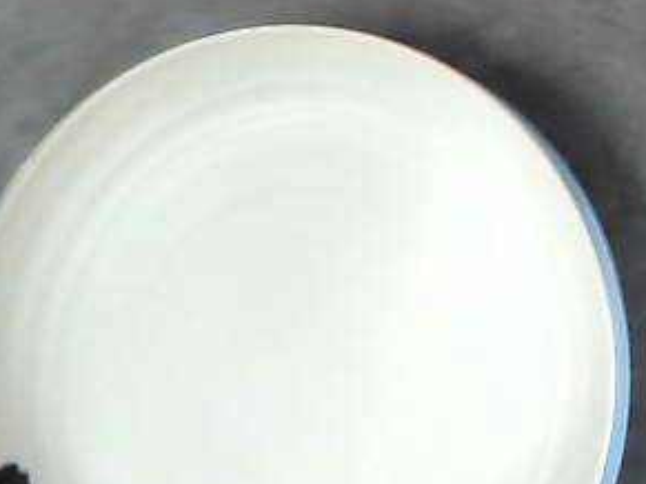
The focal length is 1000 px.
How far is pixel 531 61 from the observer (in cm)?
29.5

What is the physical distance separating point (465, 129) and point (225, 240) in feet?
0.30

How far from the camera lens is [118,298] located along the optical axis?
335mm

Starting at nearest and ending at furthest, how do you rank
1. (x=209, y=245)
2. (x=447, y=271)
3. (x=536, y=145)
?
1. (x=536, y=145)
2. (x=447, y=271)
3. (x=209, y=245)

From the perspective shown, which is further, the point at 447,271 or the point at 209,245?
the point at 209,245

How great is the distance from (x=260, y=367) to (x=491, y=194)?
0.295ft

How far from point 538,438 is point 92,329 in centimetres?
15.5

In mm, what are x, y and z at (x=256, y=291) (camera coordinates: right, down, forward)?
(-21, 16, 312)

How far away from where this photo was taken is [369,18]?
1.063 ft

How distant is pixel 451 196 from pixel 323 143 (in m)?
0.05

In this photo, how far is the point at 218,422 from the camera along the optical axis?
0.31 meters

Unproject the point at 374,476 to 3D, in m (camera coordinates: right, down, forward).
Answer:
(0.014, 0.066, 0.282)

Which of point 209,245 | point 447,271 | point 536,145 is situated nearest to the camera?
point 536,145

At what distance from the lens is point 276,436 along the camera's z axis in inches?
11.78

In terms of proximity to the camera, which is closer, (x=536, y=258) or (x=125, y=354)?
(x=536, y=258)

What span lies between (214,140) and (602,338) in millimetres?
142

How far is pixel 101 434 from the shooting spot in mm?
327

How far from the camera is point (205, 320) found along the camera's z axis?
0.32 metres

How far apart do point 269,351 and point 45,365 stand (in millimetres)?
80

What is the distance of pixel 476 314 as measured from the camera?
27.5 cm

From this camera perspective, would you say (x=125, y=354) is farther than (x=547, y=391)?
Yes

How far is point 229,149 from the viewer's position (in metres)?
0.32

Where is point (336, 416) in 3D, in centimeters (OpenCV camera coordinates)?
(0.4, 5.1, 29.1)
